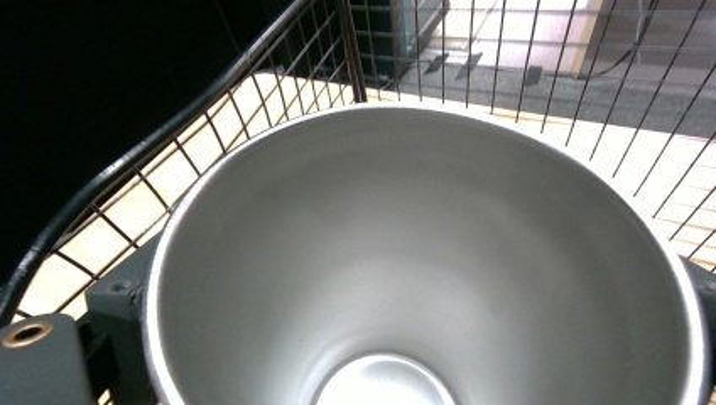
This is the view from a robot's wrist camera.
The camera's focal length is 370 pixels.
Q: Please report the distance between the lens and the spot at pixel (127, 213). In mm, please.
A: 324 mm
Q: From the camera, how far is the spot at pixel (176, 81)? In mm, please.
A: 1034 mm
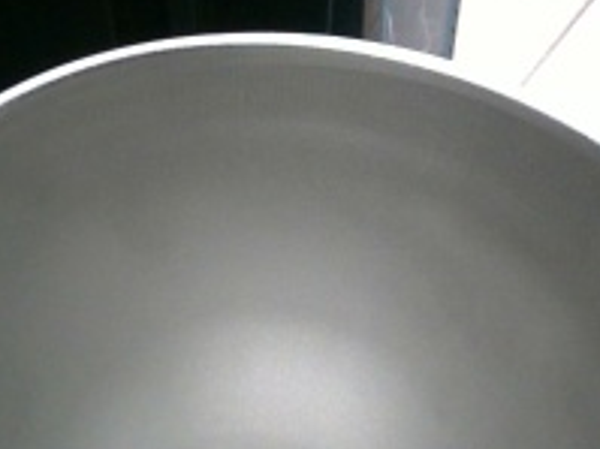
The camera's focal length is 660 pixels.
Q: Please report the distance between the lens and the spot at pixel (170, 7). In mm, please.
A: 1405 mm
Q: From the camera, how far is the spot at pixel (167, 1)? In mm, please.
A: 1399 mm
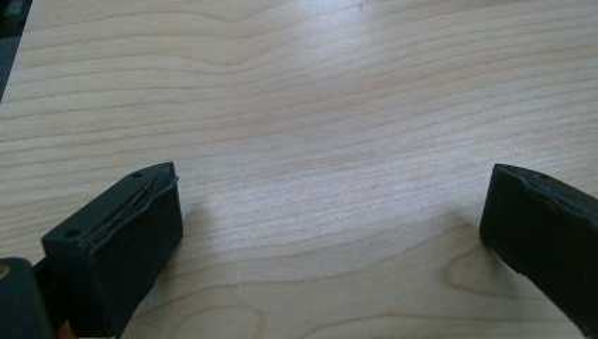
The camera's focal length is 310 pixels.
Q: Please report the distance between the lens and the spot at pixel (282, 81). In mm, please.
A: 121 mm
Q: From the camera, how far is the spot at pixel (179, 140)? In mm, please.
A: 111 mm
